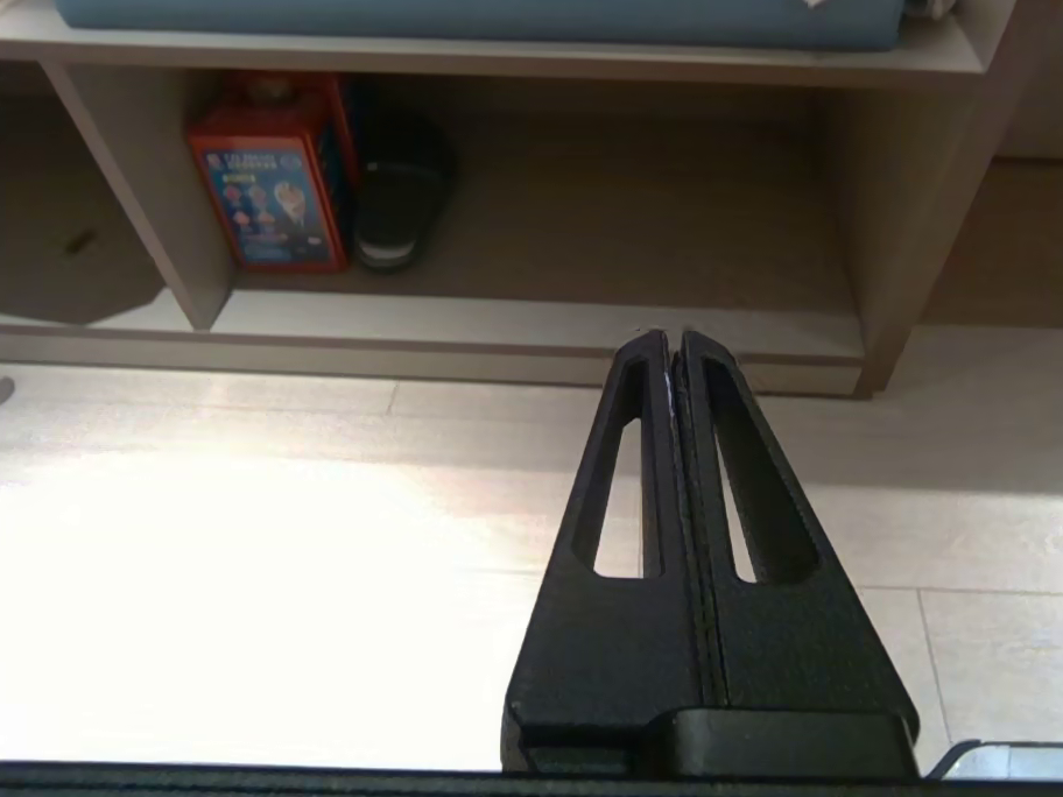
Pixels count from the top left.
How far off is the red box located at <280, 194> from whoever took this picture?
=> About 0.866 m
